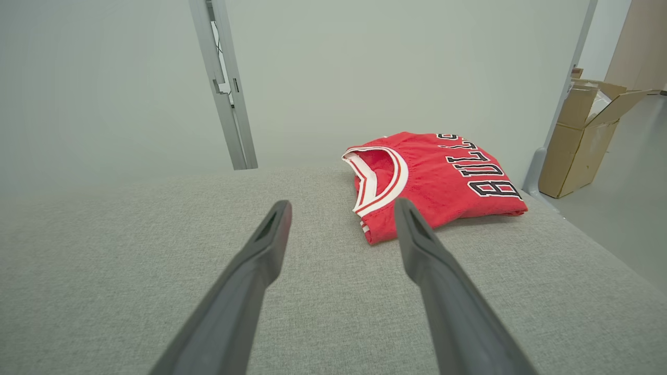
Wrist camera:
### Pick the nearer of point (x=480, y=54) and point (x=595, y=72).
Point (x=480, y=54)

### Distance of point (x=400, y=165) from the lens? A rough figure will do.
Approximately 340 mm

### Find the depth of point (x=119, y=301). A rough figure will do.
Approximately 232 mm

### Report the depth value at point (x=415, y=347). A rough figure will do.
Approximately 195 mm

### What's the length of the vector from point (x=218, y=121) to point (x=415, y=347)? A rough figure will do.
Approximately 722 mm

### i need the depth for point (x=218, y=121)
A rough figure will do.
Approximately 723 mm

